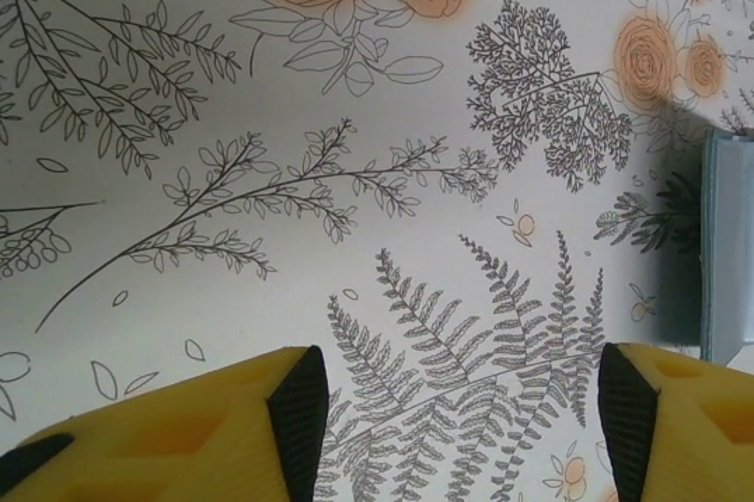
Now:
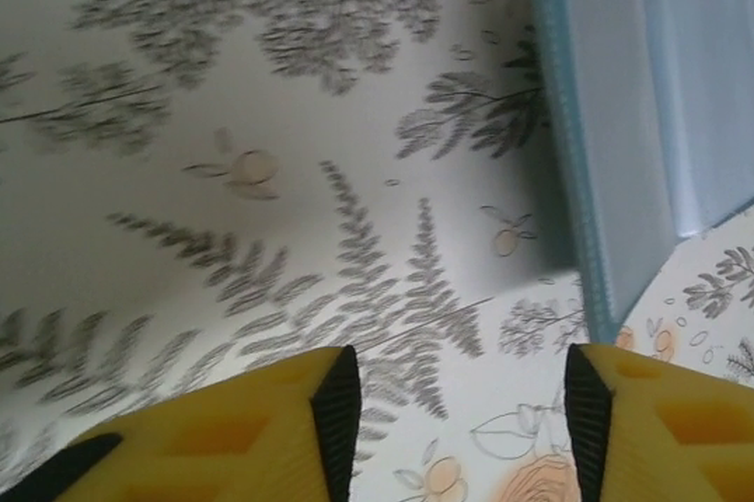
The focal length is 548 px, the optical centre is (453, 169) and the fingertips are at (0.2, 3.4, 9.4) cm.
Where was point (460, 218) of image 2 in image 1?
[617, 287]
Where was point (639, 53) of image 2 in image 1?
[738, 204]
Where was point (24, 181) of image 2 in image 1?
[431, 205]
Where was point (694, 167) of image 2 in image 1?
out of view
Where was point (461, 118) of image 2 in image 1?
[629, 222]
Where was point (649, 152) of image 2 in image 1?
[736, 272]
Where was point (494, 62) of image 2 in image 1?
[651, 191]
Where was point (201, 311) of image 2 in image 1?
[483, 306]
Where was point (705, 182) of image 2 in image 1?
out of view
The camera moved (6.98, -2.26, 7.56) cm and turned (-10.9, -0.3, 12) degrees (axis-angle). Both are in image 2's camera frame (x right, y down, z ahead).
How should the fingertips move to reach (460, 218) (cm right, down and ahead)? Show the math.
In image 1: (617, 287)
Lens distortion: small
Corrected for the turn = (617, 287) rotated by (10.9, 0.3, -12) degrees = (627, 146)
Shift in x = 627 - 460 = 167 px
Pixels from centre = 627 - 453 = 174 px
Depth = (focal length * move right - pixels from centre * move ahead) / shift = (548 * 6.98 - 174 * 7.56) / 167 = (3825.04 - 1315.44) / 167 = 2509.6 / 167 = 15.0 cm
Right of the camera = (x - centre x) * depth / focal length = (460 - 453) * 15.0 / 548 = 0.2 cm
Down from the camera = (y - centre y) * depth / focal length = (218 - 169) * 15.0 / 548 = 1.3 cm
From the fingertips = (right, down, depth) - fingertips = (0.2, 1.3, 15.0) - (0.2, 3.4, 9.4) = (0.0, -2.1, 5.6) cm
Is that point where the fingertips would close? no
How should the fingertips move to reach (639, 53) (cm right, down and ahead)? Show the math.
In image 1: (738, 204)
Lens distortion: small
Corrected for the turn = (738, 204) rotated by (10.9, 0.3, -12) degrees = (736, 38)
Shift in x = 736 - 639 = 97 px
Pixels from centre = 736 - 453 = 283 px
Depth = (focal length * move right - pixels from centre * move ahead) / shift = (548 * 6.98 - 283 * 7.56) / 97 = (3825.04 - 2139.48) / 97 = 1685.56 / 97 = 17.4 cm
Right of the camera = (x - centre x) * depth / focal length = (639 - 453) * 17.4 / 548 = 5.9 cm
Down from the camera = (y - centre y) * depth / focal length = (53 - 169) * 17.4 / 548 = -3.7 cm
From the fingertips = (right, down, depth) - fingertips = (5.9, -3.7, 17.4) - (0.2, 3.4, 9.4) = (5.7, -7.1, 8.0) cm
Is that point where the fingertips would close? no
